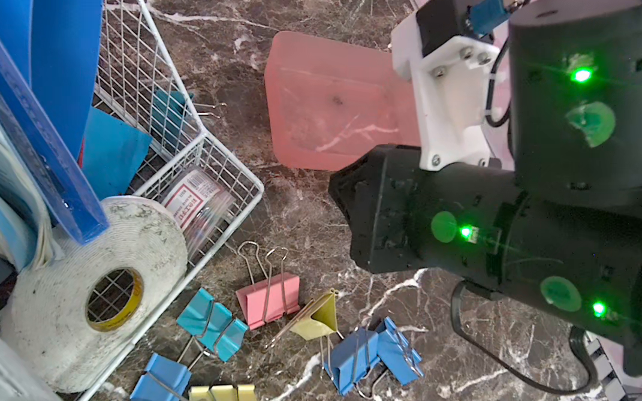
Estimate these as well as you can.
Prompt: Please report the distance between the lens and pixel x=304, y=311.
Response: 350 millimetres

Prompt: I'm trying to figure out how much farther back pixel x=309, y=139 is than pixel x=216, y=312. Any idea?
Response: 121 millimetres

Prompt: Give an estimate of the distance between pixel x=635, y=157 and pixel x=304, y=311.
Response: 268 millimetres

Prompt: Along the viewing direction, how far away is pixel x=243, y=379?
Response: 311 millimetres

